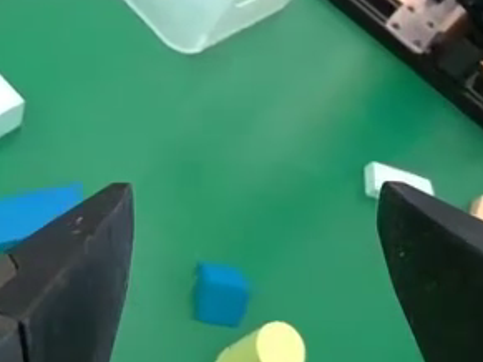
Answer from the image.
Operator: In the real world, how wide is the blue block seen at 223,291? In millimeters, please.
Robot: About 36 mm, judging by the image.
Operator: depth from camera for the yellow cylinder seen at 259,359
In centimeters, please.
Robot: The yellow cylinder seen at 259,359 sits about 28.5 cm away.
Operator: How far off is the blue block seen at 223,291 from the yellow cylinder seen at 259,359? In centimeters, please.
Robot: Approximately 6.5 cm.
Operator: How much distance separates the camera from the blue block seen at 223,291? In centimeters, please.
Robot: It's about 34.5 cm away.
